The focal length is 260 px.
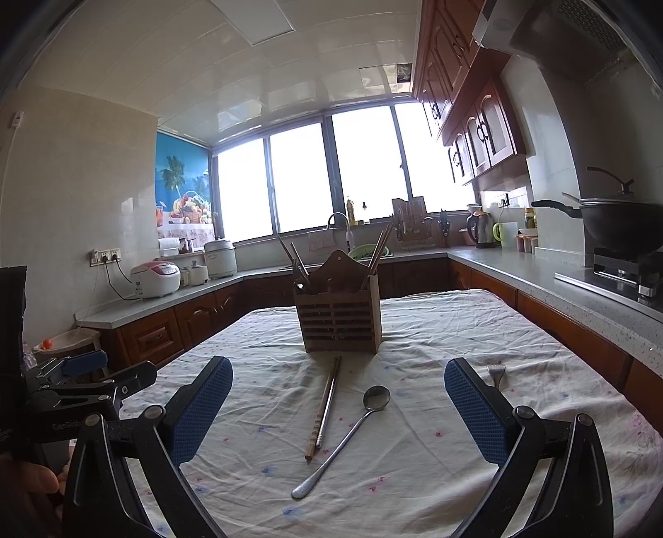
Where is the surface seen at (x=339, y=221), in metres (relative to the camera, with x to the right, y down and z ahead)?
(0.022, -0.538, 2.148)

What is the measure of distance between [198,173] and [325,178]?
134.8 cm

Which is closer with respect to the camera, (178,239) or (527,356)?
(527,356)

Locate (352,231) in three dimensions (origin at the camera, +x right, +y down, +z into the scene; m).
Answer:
(0.129, -0.445, 2.105)

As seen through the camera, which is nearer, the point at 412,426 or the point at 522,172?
the point at 412,426

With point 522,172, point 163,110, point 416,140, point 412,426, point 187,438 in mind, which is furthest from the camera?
point 416,140

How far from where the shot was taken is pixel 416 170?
6.883 ft

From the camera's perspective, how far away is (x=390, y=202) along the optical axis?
7.175 ft

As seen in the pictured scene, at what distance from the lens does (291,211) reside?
7.932ft

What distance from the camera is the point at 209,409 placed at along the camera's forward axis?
0.270ft

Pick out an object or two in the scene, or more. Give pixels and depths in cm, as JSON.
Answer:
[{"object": "cloth", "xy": [435, 331], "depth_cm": 48.0}]

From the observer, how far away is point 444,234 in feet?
5.827

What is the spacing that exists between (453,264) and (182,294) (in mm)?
1553

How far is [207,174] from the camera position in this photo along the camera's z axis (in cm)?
235.4

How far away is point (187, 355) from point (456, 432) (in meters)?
0.559

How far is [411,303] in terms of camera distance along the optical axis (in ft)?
2.272

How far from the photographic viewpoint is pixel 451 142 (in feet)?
5.402

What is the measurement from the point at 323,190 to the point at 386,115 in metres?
0.994
